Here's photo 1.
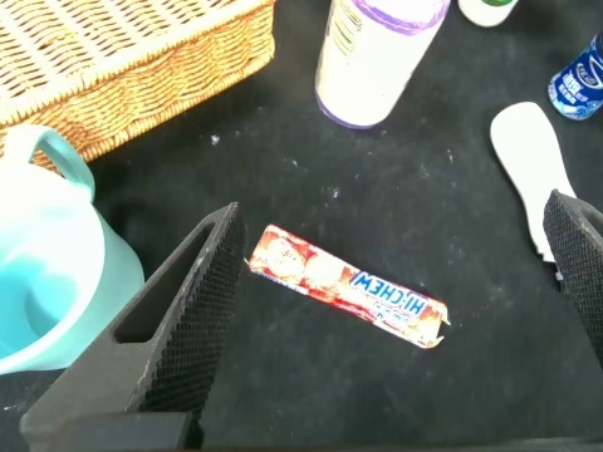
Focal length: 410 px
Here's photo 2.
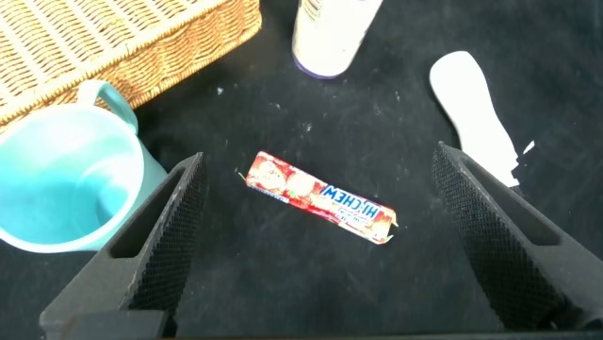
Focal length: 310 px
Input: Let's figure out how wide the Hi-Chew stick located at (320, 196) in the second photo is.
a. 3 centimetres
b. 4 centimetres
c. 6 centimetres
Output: a.
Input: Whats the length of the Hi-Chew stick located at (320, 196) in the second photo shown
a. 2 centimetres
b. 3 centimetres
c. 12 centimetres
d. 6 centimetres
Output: c.
